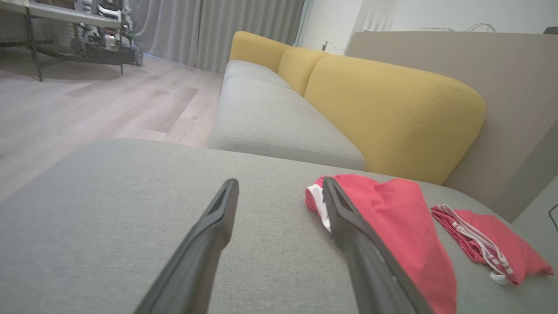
Relative to the camera, pixel 116,49 is deeper than pixel 45,138 by 48 inches.
Seen from the camera, pixel 314,21 lies at a depth of 102 inches.
Of pixel 225,303 and pixel 224,63, the one nearer the lens is pixel 225,303.
Measured from the camera, pixel 94,163 is 13 inches away.
The distance between the lens and pixel 441,280 is 9 inches.
The direct distance between pixel 314,21 and pixel 225,303 works out to 118 inches.
